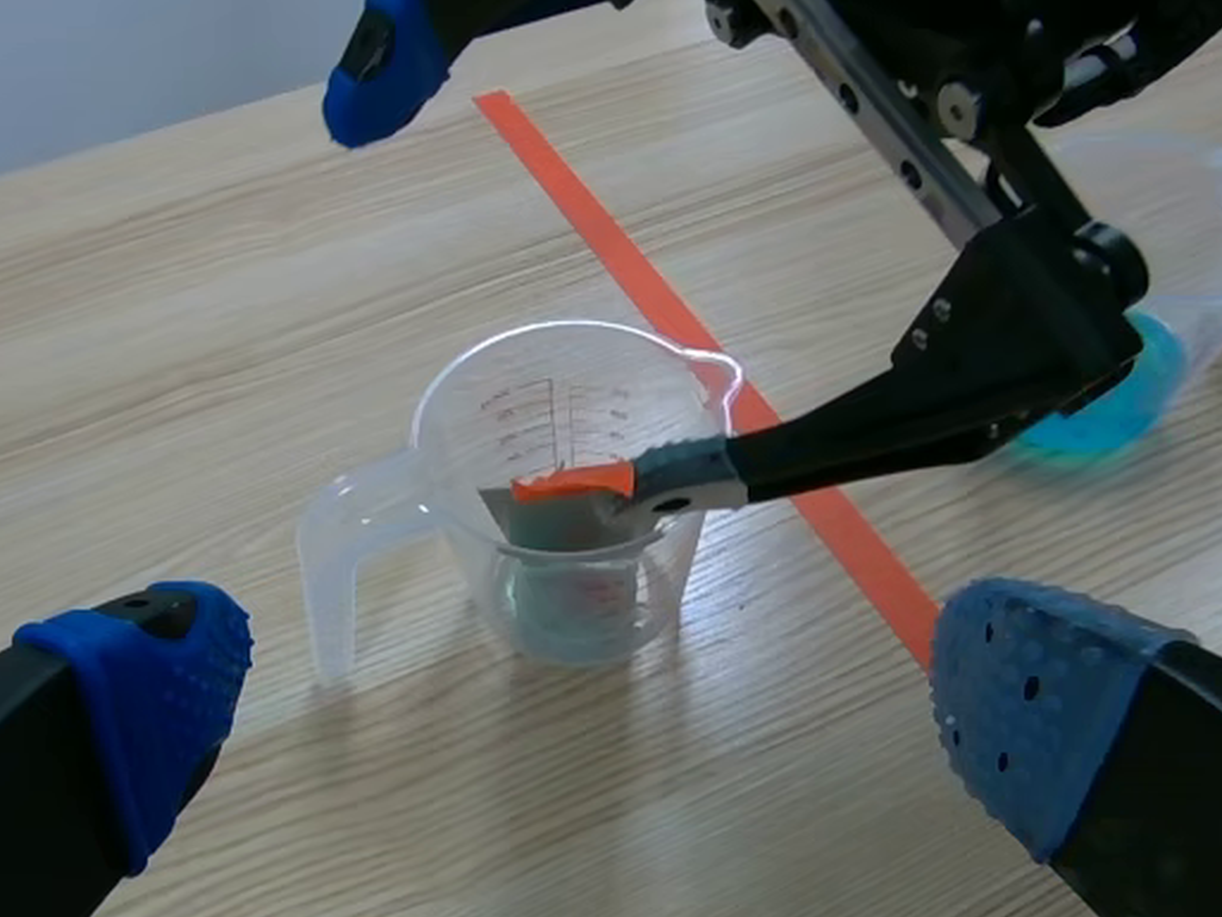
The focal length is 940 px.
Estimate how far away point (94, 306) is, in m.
0.45
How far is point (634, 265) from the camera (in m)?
0.45
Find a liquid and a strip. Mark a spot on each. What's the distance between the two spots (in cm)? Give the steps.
Liquid: at (1132, 408), depth ≈ 33.9 cm
Strip: at (846, 532), depth ≈ 35.2 cm
Offset in the image plane ≈ 11.1 cm
Depth offset = 35.2 - 33.9 = 1.3 cm
Total distance = sqrt(offset in the image plane^2 + depth offset^2) = sqrt(11.1^2 + 1.3^2) = 11.2 cm
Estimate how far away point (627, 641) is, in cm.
32.1
